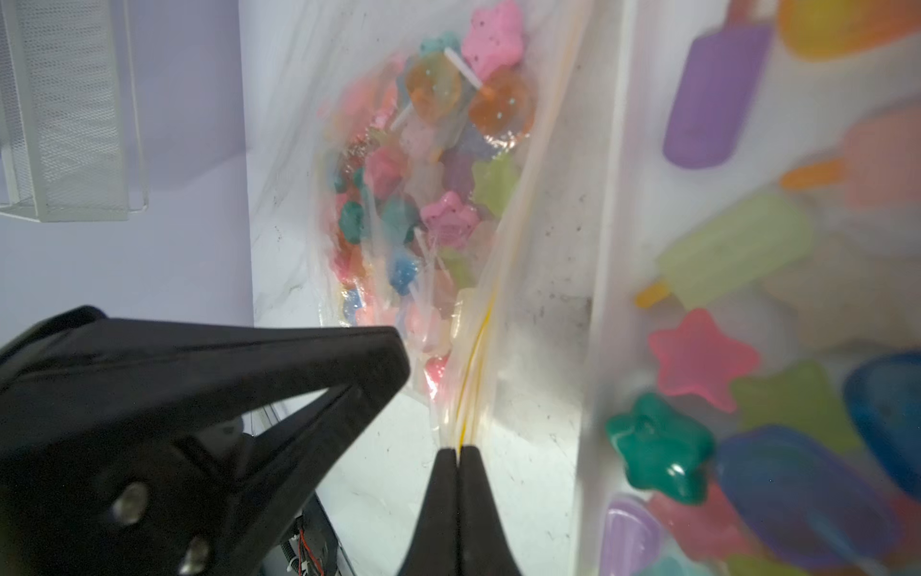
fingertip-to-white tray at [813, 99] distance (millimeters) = 114
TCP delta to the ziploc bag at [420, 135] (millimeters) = left by 16, up by 78, forward by 95
